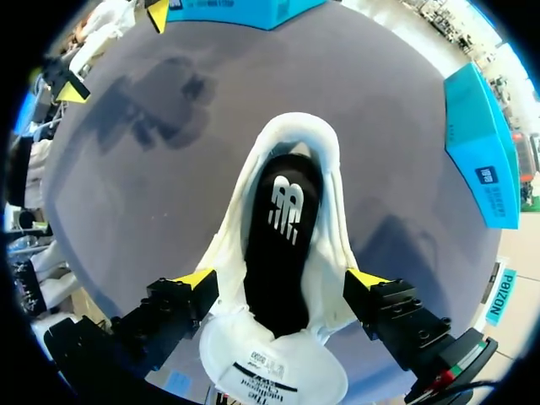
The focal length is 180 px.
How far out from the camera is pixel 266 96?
20.0cm

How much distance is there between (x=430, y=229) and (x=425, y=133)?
17.4 cm

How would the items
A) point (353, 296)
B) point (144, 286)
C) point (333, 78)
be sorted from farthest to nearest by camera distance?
1. point (333, 78)
2. point (144, 286)
3. point (353, 296)

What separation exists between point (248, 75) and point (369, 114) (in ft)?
0.607

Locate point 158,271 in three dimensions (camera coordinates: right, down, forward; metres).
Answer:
(-0.166, 0.086, 0.185)

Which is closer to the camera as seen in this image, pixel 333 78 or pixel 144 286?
pixel 144 286

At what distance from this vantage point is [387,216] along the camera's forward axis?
0.214 metres

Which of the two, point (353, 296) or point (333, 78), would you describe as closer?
point (353, 296)

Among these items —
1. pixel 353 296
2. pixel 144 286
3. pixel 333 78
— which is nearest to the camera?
pixel 353 296

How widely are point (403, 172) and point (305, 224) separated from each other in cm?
18.8

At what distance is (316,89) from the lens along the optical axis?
0.207 metres

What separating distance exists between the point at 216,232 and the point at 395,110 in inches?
12.88

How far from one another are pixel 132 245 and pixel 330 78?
0.380 metres

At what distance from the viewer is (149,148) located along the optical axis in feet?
0.609

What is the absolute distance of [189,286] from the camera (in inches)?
2.91

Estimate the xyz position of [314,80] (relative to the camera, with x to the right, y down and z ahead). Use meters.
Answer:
(0.047, -0.184, 0.207)

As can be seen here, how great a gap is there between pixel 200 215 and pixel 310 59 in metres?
0.282

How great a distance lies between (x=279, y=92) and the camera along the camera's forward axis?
202mm

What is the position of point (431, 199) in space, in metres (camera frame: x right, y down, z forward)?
(0.255, -0.014, 0.224)

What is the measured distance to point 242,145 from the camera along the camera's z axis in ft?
0.648

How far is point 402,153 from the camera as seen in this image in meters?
0.218

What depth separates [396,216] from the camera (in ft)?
0.709

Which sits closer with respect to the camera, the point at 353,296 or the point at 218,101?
the point at 353,296
